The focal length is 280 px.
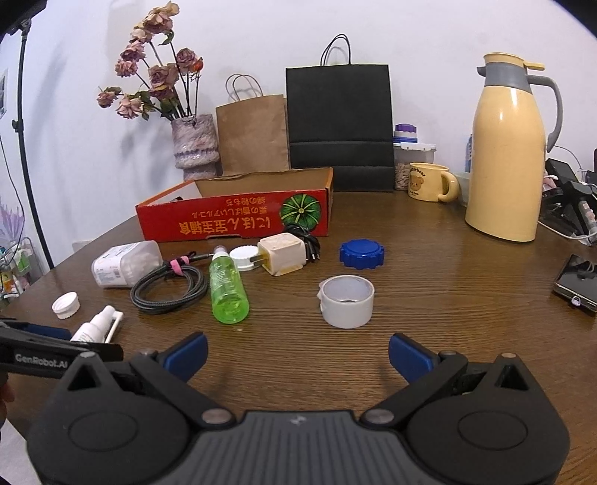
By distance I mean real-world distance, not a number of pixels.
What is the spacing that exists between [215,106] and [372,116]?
46.6 centimetres

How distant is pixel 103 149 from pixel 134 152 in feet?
0.583

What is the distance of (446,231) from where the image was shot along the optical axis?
39.6cm

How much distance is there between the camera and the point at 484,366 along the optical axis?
77mm

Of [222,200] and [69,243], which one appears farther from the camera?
[69,243]

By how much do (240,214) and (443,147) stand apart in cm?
62.5

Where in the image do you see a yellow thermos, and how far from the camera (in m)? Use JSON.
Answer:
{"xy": [508, 149], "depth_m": 0.298}

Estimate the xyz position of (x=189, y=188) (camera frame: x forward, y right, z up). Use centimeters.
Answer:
(58.0, -25.2, 18.4)

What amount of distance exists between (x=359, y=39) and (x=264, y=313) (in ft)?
2.487

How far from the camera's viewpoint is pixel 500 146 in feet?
1.001

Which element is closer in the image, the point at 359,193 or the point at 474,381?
the point at 474,381

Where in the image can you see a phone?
(577,284)

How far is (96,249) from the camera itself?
461mm

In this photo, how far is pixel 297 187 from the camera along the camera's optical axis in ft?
1.927

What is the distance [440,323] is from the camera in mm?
216

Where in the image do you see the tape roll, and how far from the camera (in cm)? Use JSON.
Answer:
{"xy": [347, 306], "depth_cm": 21.2}

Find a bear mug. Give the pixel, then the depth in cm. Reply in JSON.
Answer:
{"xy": [429, 183], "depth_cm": 53.8}

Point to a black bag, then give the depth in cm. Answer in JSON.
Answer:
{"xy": [340, 127], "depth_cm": 59.3}

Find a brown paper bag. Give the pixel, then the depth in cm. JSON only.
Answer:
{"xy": [254, 134], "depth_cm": 67.5}

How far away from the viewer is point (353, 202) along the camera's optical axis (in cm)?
56.4

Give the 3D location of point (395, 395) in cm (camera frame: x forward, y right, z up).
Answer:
(6.4, 2.5, -3.3)

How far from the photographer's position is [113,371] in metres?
0.071

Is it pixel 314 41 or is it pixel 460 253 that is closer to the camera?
pixel 460 253
